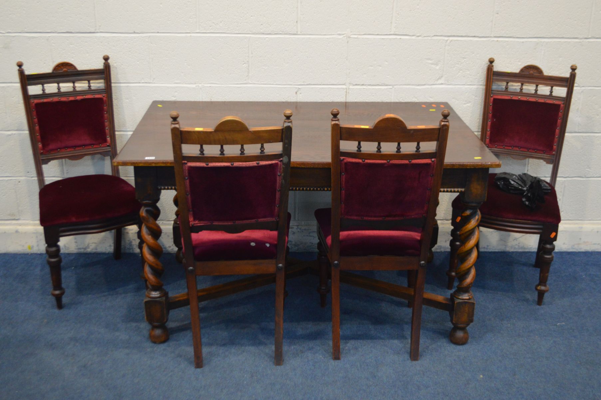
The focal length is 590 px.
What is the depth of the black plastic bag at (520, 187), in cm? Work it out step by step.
Edge pixels: (497, 173), (543, 203)
Real span ≈ 25.4 cm
Span in pixels = √((543 − 497)² + (203 − 173)²) = 55 px
Distance from the camera = focal length × real span / span in pixels = 590 × 25.4 / 55 = 272.5 cm
